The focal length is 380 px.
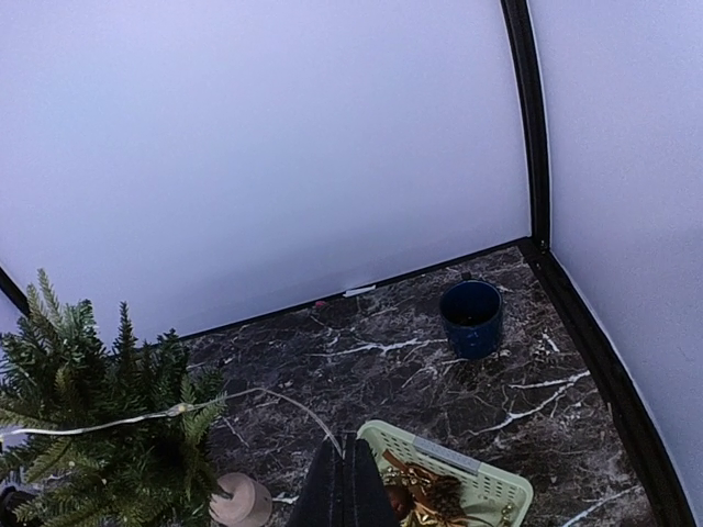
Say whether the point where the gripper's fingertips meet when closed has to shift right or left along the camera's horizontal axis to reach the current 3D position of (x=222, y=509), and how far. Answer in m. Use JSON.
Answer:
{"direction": "left", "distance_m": 0.157}

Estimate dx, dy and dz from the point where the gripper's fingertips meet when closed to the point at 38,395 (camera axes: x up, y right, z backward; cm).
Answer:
(-4.4, -22.1, -10.7)

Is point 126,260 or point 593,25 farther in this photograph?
point 126,260

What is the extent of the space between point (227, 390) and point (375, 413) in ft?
0.93

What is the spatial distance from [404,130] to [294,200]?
0.21 meters

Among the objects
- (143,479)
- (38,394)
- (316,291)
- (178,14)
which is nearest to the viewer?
(38,394)

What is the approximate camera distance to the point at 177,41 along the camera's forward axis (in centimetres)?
45.0

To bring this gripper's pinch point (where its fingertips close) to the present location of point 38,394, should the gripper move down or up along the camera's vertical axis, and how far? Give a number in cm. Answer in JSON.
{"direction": "down", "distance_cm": 4.3}

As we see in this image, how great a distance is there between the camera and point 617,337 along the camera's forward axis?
456 mm

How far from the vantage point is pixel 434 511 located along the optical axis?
35.4 cm

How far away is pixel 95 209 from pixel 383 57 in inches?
22.87

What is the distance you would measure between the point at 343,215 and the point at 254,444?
0.41 m

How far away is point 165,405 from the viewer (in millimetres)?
294

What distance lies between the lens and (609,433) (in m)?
0.35

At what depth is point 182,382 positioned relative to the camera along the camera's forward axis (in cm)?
31.2

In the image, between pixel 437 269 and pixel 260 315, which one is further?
pixel 260 315

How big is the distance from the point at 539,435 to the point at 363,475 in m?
0.44

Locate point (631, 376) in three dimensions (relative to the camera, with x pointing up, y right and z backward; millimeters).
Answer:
(-165, 427, -423)

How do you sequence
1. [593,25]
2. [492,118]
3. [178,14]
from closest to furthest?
[593,25], [178,14], [492,118]

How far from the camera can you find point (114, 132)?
1.725ft

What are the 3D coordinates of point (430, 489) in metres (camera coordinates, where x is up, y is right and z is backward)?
(-0.262, 0.103, -0.376)

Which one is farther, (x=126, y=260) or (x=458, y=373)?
(x=126, y=260)

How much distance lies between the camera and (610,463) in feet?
1.06

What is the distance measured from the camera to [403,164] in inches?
23.23

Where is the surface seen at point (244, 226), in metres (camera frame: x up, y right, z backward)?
(0.066, -0.172, -0.652)

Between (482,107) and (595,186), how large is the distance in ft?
0.71

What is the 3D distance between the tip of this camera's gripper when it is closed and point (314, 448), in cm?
45.6
